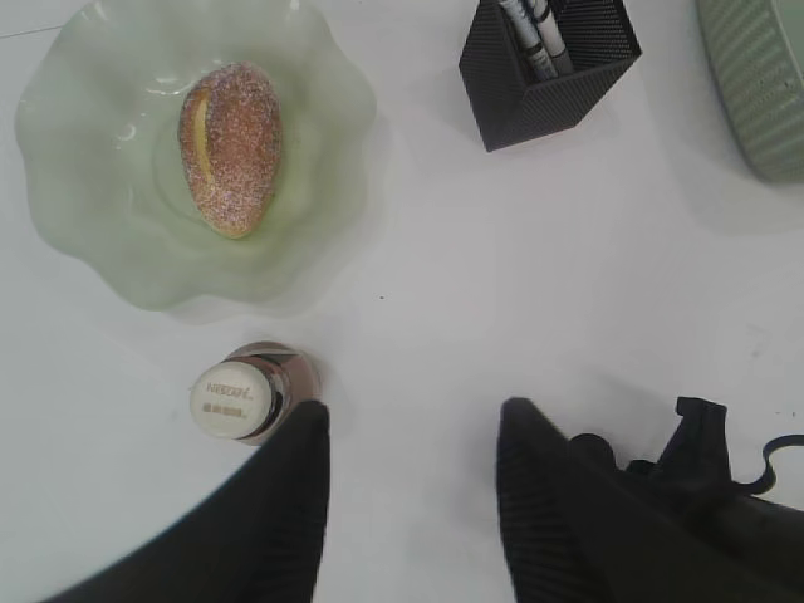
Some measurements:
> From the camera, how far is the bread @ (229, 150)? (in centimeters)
About 37.6 cm.
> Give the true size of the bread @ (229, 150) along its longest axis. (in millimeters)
About 112 mm.
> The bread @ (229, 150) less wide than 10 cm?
Yes.
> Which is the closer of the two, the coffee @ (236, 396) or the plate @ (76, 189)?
The coffee.
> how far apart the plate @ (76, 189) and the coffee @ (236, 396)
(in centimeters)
About 22.0 cm.
